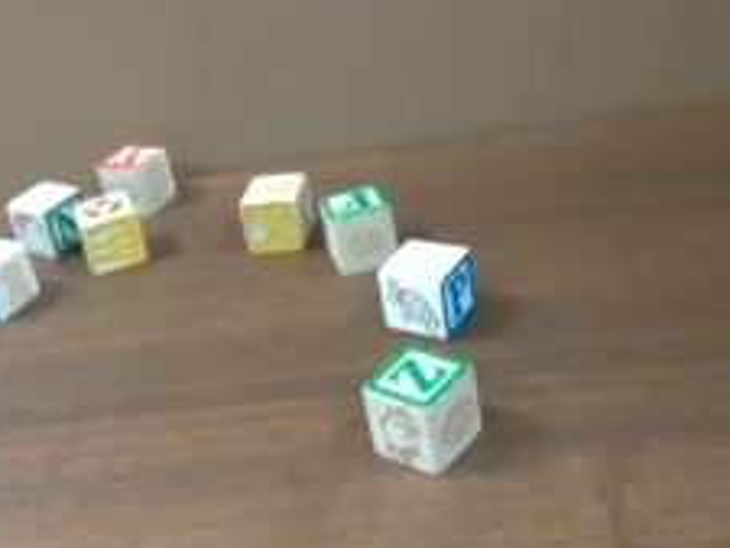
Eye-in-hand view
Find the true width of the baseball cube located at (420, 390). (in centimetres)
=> 4.1 cm
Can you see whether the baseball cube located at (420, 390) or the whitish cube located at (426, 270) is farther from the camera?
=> The whitish cube
